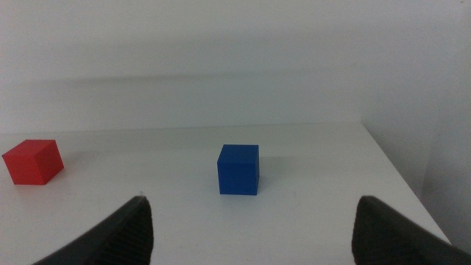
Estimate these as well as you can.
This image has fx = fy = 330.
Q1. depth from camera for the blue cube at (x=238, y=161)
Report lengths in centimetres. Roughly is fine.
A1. approximately 42 centimetres

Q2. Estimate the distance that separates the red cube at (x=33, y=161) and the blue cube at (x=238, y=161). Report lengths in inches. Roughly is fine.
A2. approximately 12 inches

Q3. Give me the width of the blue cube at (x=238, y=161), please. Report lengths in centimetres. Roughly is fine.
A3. approximately 5 centimetres

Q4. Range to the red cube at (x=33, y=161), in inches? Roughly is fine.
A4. approximately 19 inches

